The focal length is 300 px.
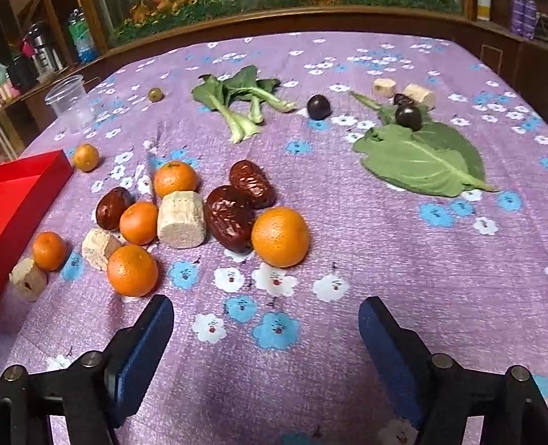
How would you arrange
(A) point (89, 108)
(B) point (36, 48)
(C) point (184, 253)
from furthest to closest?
(B) point (36, 48)
(A) point (89, 108)
(C) point (184, 253)

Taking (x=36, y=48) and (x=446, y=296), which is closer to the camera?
(x=446, y=296)

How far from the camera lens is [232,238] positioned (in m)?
0.186

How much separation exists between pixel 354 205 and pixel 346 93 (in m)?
0.205

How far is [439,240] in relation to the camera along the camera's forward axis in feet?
0.599

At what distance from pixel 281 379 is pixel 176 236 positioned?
0.117 m

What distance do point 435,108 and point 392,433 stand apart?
13.29 inches

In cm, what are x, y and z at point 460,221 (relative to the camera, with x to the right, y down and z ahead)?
(13.9, 0.0, 19.1)

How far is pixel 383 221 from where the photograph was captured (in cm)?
20.1

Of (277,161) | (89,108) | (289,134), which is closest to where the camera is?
(277,161)

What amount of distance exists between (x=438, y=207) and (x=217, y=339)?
0.181 meters

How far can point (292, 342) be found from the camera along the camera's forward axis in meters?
0.152

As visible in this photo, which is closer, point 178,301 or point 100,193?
point 178,301

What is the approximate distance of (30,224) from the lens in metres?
0.244

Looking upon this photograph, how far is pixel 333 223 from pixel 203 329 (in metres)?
0.112

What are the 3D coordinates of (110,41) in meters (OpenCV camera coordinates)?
(-0.861, -0.959, 1.186)

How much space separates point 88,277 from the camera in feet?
0.654

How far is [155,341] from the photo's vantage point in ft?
0.290

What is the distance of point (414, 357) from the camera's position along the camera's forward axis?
0.072 m

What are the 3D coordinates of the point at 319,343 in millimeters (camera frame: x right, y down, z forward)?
(25, 65, 151)

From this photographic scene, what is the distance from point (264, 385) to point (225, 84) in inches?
14.00

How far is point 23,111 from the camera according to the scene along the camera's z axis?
150.2cm

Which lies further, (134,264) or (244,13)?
(244,13)
